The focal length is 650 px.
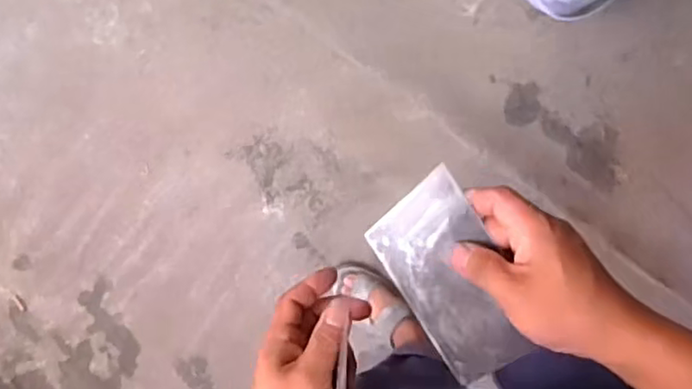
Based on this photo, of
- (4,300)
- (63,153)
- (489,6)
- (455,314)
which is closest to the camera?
(455,314)

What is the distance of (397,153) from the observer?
4.198ft

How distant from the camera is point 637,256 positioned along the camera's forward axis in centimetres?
126.5

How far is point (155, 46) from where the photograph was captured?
1.318 meters

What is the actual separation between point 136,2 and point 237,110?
11.52 inches

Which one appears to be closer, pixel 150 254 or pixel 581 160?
pixel 581 160

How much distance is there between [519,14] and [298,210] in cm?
56.5

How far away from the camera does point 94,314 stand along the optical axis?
4.892ft

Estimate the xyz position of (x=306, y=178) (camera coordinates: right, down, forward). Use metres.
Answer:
(-0.080, -0.031, 1.316)

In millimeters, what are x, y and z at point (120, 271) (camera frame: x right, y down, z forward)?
(-512, 174, 1459)

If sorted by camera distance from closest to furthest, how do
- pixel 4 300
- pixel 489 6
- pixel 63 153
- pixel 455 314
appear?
pixel 455 314 < pixel 489 6 < pixel 63 153 < pixel 4 300

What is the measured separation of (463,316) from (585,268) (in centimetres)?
9.4

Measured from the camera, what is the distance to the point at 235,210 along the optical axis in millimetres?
1365

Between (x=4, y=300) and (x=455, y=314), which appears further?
(x=4, y=300)

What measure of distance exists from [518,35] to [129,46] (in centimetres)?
76.2

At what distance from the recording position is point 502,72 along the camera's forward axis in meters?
1.268

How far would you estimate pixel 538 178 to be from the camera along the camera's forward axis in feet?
4.180

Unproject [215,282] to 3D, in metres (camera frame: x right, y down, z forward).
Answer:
(-0.286, 0.192, 1.410)

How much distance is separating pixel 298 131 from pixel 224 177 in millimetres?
187

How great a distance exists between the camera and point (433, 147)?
1.256m

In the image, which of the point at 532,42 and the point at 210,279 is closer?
the point at 532,42

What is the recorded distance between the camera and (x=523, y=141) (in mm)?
1272

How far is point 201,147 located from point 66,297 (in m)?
0.521
